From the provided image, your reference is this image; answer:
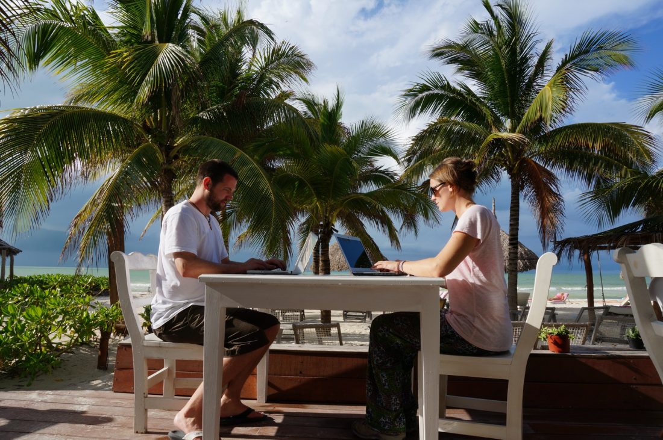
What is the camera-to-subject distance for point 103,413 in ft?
9.25

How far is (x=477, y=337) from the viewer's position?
7.30 feet

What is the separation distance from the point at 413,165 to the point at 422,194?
4.07 ft

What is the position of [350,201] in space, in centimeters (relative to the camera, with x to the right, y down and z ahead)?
(51, -49, 1318)

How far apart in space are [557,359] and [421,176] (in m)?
11.0

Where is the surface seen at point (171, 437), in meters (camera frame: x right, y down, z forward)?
(-0.74, 1.01, 2.27)

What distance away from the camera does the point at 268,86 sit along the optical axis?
1130 centimetres

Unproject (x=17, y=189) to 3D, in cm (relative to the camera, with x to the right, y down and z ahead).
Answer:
(-388, -37, 602)

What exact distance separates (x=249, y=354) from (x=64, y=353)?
561 cm

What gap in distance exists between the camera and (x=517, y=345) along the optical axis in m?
2.27

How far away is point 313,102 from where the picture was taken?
48.0ft

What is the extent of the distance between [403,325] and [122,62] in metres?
8.07

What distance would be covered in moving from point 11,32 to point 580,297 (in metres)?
44.9

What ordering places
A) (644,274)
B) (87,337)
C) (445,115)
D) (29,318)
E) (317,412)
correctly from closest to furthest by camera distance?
(644,274), (317,412), (29,318), (87,337), (445,115)

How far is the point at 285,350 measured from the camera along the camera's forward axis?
3207mm

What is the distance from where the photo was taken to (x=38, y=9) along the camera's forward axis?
3797mm

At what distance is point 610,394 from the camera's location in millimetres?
3059

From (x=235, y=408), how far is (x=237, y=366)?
1.53 ft

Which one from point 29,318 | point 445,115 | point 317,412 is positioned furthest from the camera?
point 445,115

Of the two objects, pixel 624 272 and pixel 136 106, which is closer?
pixel 624 272

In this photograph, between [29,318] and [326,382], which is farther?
[29,318]

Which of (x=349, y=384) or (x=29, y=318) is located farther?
(x=29, y=318)

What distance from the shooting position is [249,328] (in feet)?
7.64
